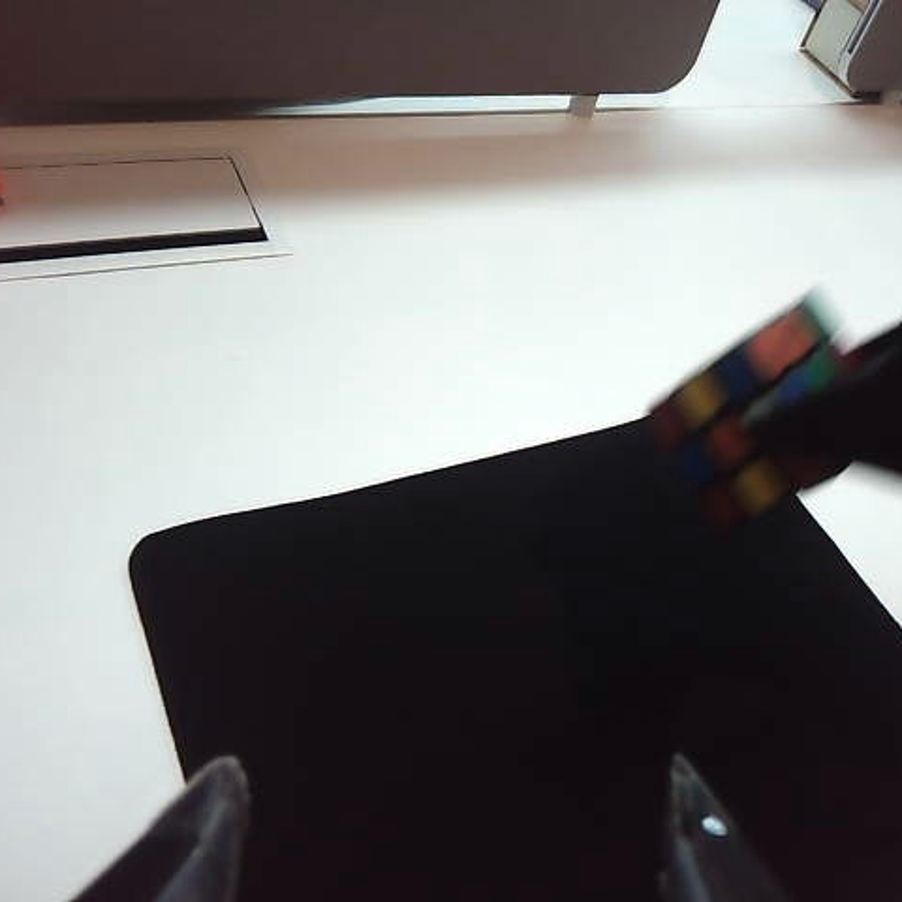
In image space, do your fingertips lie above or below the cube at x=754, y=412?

Below.

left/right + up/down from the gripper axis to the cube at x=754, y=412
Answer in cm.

Right 8.9 cm / down 6.1 cm.

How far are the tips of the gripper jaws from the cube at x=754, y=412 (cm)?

24.6 cm.

